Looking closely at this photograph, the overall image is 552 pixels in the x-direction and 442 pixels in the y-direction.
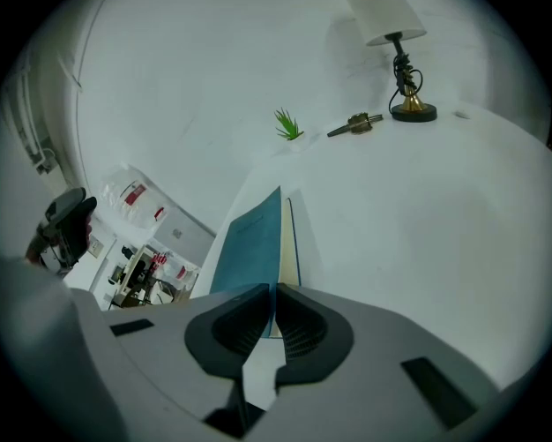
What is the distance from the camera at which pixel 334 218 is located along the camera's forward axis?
0.564 ft

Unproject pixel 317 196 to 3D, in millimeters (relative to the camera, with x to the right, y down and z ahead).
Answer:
(71, -42, 217)

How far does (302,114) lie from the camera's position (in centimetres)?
35.5

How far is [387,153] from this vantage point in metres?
0.183

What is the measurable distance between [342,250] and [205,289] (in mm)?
234

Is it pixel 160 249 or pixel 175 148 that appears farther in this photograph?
pixel 160 249

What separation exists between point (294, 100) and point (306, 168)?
0.254m

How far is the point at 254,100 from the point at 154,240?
36.98 inches

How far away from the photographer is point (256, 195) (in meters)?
0.337

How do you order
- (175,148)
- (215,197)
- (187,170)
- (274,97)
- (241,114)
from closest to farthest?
(274,97) < (241,114) < (175,148) < (187,170) < (215,197)

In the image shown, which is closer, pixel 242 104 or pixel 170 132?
pixel 242 104

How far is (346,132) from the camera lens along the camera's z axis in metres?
0.302

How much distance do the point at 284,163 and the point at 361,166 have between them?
0.733 ft

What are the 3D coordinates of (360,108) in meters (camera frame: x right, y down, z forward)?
(0.266, -0.353, 0.299)

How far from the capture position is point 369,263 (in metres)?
0.115

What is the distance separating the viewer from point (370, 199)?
0.514 ft

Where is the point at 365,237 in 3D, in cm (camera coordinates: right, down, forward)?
(10.0, 1.9, 13.2)

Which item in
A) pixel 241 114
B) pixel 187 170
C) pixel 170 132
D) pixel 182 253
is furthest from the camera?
pixel 182 253

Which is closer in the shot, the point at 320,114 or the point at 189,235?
the point at 320,114

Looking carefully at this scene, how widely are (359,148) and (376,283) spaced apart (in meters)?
0.262

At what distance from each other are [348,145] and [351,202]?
184 millimetres

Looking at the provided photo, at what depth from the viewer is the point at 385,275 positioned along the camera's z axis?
0.324 feet

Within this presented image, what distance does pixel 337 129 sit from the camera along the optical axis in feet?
1.013
